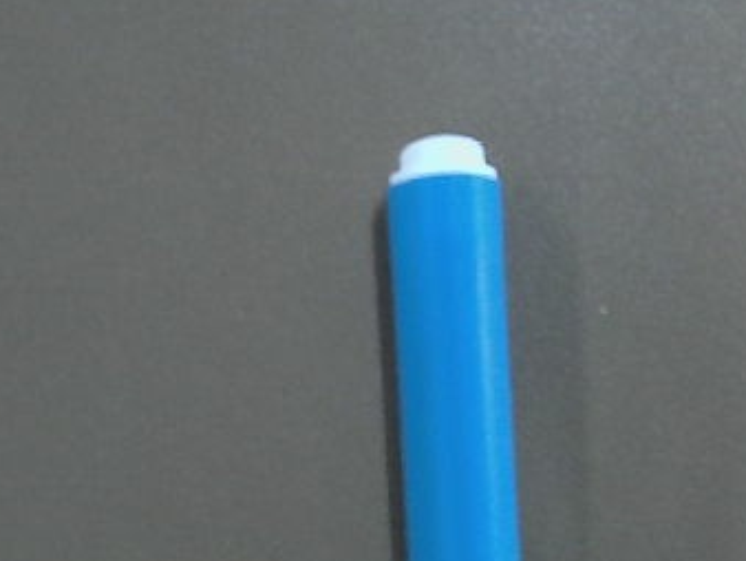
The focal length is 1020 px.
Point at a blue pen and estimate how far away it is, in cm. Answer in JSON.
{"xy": [444, 188], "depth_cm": 13.6}
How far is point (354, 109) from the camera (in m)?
0.147
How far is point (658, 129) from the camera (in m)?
0.149
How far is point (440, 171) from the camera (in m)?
0.136
